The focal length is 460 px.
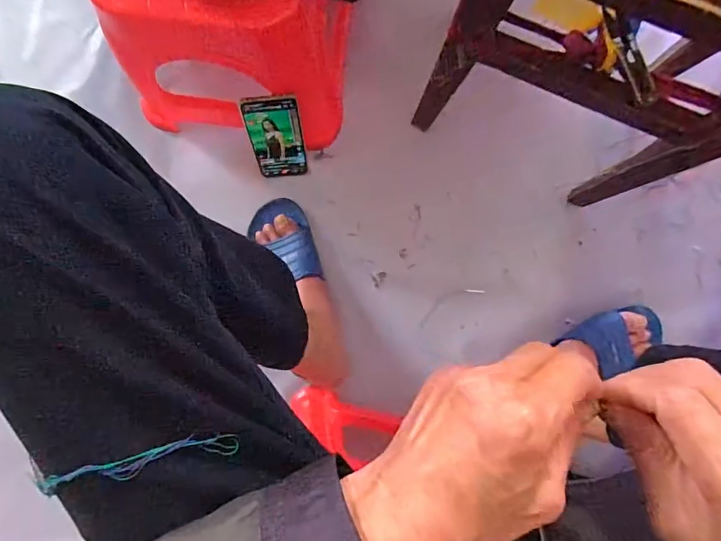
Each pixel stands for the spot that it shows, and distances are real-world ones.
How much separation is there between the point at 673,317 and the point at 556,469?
623 mm

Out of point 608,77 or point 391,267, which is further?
point 391,267

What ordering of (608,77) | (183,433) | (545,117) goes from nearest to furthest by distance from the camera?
(183,433) < (608,77) < (545,117)

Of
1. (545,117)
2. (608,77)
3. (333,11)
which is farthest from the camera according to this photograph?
(545,117)

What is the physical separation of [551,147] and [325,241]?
1.199 feet

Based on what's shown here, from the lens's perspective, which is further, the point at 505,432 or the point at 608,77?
the point at 608,77

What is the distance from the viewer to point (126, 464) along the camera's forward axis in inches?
9.96

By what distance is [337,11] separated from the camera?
1.948 ft

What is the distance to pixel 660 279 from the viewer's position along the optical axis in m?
0.73

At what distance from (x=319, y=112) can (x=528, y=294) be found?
1.343ft

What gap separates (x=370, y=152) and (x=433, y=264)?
202 mm

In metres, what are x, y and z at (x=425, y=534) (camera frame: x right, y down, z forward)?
(0.028, 0.118, 0.210)

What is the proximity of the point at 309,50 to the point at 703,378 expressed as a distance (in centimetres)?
54.1

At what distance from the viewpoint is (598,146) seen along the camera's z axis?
2.394ft

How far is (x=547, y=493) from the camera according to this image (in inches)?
8.79

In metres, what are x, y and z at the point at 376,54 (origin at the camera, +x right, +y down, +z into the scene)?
(0.024, -0.349, 0.752)

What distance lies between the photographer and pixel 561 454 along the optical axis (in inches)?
9.11

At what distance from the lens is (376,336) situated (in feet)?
2.35

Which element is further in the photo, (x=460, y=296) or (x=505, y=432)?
(x=460, y=296)

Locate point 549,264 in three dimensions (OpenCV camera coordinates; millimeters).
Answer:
(283, -9, 724)

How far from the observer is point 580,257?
2.392ft

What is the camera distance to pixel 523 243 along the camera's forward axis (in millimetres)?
722

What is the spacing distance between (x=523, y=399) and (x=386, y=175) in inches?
22.19
